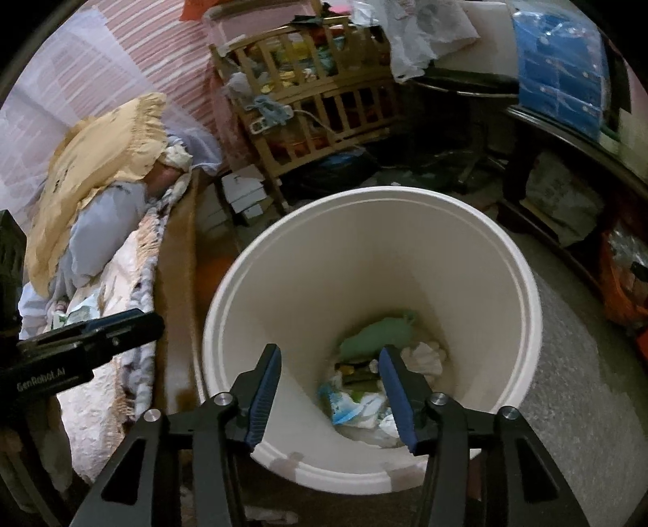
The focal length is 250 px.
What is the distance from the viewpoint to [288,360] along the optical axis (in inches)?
11.99

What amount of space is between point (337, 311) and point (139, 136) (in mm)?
559

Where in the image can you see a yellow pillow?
[93, 154]

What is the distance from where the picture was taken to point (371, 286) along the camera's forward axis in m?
0.339

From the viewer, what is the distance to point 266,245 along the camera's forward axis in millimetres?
251

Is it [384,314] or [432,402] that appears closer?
[432,402]

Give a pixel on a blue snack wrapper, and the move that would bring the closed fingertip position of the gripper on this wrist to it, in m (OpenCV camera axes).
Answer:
(344, 405), offset (0.025, 0.127, 0.187)

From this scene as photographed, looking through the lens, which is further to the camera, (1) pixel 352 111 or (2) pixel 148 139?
(1) pixel 352 111

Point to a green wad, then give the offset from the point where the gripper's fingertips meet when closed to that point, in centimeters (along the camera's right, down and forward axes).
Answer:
(381, 330), offset (8.2, 3.0, 23.9)

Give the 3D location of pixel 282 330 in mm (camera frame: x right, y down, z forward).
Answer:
(-51, 52, 290)

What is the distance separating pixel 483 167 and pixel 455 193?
24.7cm

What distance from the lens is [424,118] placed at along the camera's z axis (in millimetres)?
934

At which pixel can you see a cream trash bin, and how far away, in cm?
[523,284], 13.6 cm

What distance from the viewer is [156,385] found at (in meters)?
0.170

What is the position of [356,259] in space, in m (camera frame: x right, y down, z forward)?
(0.036, -0.033, 0.301)

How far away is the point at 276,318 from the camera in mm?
275

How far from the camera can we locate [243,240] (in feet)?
3.416

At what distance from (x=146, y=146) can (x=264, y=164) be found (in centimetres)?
60.8

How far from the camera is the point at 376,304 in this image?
0.363 m

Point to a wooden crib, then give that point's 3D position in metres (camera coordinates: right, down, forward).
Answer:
[320,93], at (-0.023, -0.770, 0.780)

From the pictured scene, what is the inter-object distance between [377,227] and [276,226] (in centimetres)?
11.1

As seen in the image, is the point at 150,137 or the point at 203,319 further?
the point at 150,137
